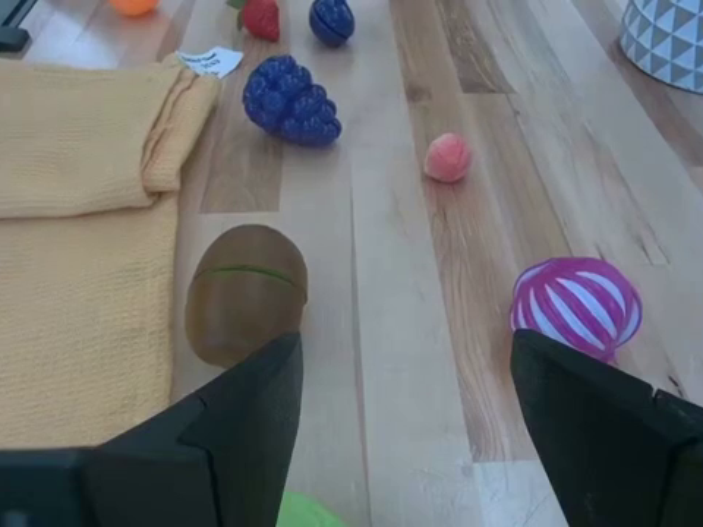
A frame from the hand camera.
pixel <93, 309> camera distance: 23.0cm
pixel <583, 236> or pixel <32, 404> nearer camera: pixel <32, 404>
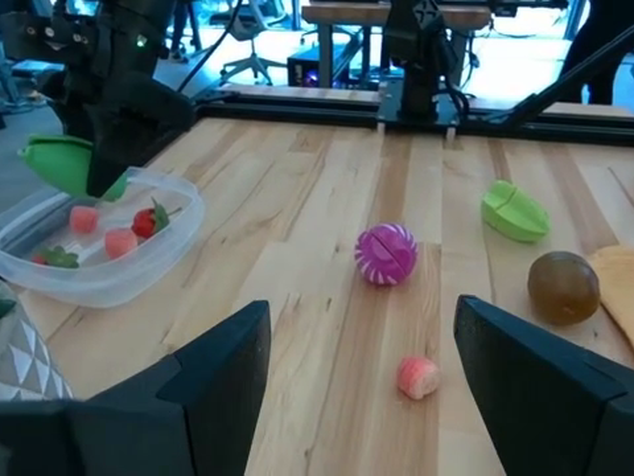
pixel <342, 114> camera distance: 69.9cm
pixel <221, 179> or pixel <106, 140> nearer camera: pixel <106, 140>
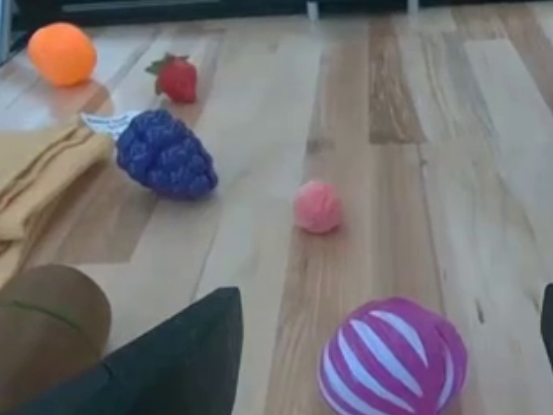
pixel <476, 11> camera distance: 58.5cm
pixel <78, 131> or pixel <177, 361> nearer camera: pixel <177, 361>
